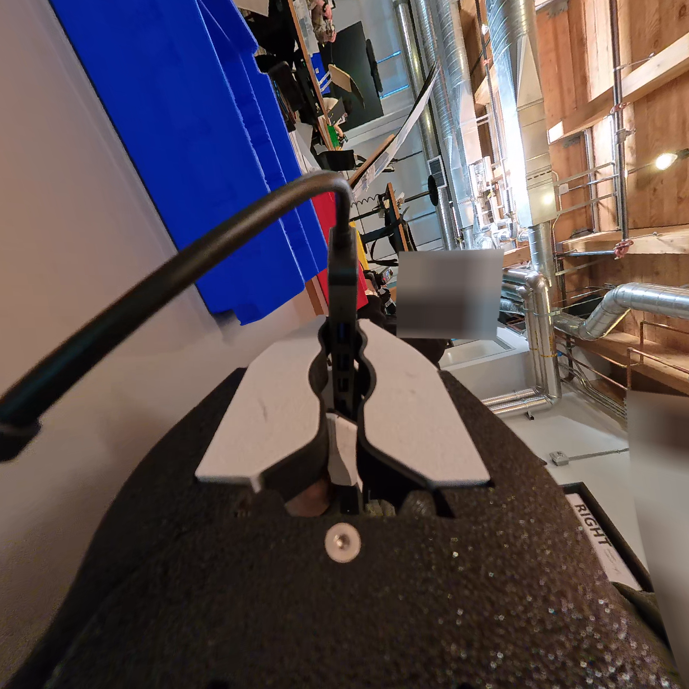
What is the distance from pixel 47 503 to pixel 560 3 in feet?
16.921

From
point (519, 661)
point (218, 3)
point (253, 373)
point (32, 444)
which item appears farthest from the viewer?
point (218, 3)

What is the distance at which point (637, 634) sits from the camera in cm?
27.0

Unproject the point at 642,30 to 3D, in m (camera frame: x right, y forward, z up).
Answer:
(2.465, 2.394, 2.599)

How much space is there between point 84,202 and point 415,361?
233 mm

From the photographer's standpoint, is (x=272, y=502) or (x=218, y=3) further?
(x=218, y=3)

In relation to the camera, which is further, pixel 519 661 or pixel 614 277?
pixel 614 277

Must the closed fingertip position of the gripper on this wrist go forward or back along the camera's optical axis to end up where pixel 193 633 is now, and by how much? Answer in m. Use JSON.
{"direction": "back", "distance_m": 0.103}

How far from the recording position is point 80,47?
0.211 m

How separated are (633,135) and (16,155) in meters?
4.294

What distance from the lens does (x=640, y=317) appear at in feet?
10.286

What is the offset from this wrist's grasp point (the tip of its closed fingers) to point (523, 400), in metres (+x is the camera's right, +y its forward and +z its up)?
(2.379, 3.692, -0.756)

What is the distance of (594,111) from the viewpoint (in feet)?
8.516

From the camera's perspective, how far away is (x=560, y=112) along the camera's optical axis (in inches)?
130.28

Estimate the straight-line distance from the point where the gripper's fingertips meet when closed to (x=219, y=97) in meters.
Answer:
0.200

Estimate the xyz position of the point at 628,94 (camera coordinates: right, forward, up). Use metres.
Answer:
(2.203, 2.244, 1.941)

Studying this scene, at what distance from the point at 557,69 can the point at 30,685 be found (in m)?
5.004

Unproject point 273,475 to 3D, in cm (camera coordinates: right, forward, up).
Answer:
(-1.6, 6.4, -2.9)

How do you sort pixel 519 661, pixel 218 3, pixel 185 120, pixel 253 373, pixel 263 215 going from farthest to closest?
pixel 218 3 > pixel 185 120 > pixel 253 373 > pixel 263 215 > pixel 519 661

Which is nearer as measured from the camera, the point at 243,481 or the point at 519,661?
the point at 519,661

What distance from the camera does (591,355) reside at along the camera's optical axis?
11.602 ft

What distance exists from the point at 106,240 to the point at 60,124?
0.246 feet

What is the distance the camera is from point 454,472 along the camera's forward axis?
0.210ft

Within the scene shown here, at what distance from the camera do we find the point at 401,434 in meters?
0.072

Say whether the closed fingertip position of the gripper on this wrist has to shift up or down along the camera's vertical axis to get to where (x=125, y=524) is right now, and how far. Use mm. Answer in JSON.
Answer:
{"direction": "down", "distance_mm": 45}

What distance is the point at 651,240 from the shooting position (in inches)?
95.61

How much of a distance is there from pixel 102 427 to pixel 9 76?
20.5cm
